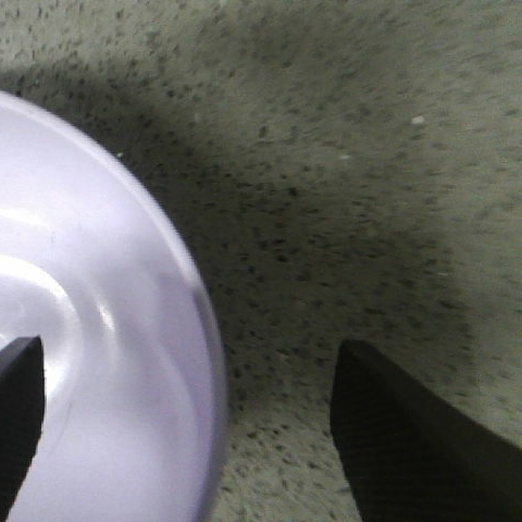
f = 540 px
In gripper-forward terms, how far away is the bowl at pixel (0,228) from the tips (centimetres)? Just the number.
4.4
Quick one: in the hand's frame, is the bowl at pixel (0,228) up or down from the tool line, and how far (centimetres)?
2.0 up
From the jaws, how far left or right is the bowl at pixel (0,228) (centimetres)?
5.4 left
